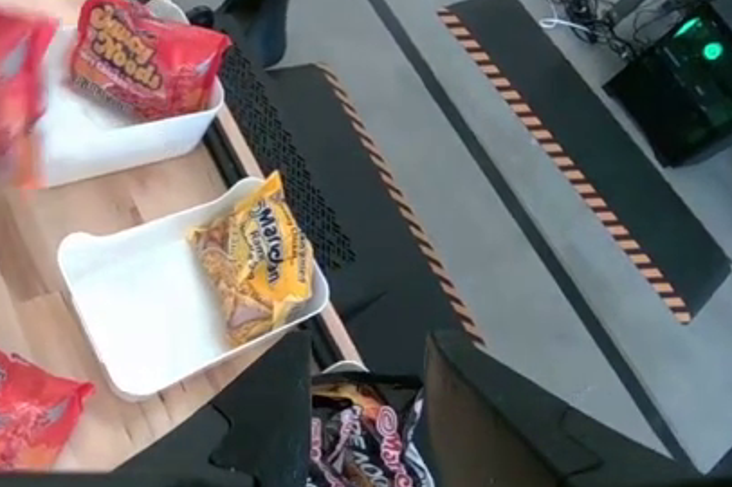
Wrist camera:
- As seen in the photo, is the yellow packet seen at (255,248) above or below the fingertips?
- The yellow packet seen at (255,248) appears above the fingertips in the photo.
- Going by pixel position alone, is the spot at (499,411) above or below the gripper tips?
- The spot at (499,411) appears below the gripper tips in the photo.
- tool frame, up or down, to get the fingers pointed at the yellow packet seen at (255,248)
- It's down.
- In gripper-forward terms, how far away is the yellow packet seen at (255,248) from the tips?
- About 0.371 m, forward only.
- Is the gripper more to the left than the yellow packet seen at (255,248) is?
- no
